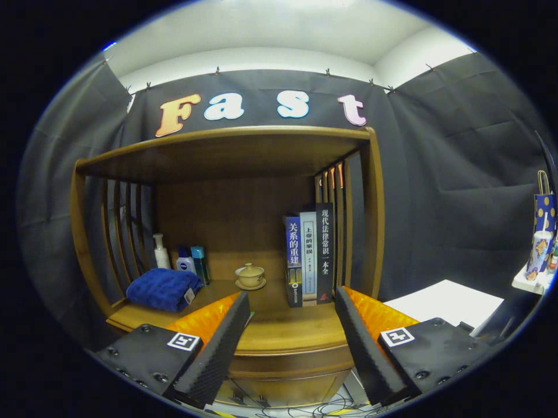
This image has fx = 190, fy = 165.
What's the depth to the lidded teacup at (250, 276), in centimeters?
49.1 cm
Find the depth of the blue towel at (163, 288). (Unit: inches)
15.1 in
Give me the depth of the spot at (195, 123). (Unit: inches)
30.9 in
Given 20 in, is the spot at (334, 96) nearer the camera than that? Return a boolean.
False
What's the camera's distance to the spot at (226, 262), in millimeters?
596 mm
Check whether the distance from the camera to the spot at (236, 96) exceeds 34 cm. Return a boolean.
True
